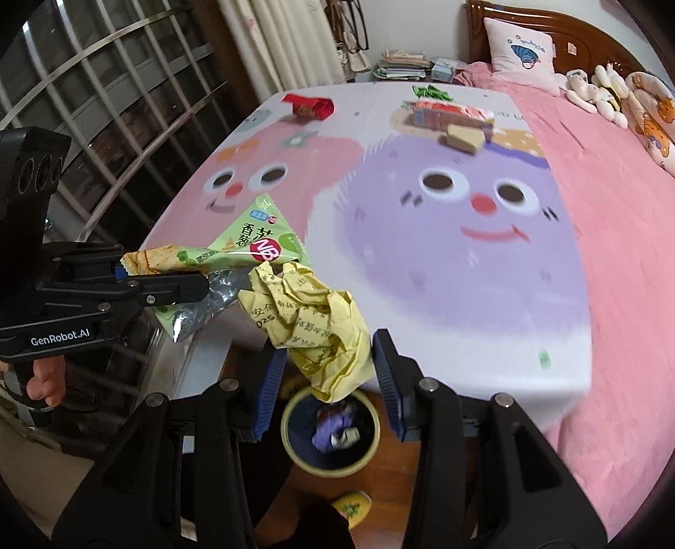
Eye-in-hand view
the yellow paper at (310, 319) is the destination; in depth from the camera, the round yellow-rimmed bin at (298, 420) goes closer
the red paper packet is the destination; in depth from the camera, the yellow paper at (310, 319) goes farther
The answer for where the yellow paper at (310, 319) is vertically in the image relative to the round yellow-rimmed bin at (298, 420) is up.
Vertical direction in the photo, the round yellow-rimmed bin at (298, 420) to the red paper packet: up.
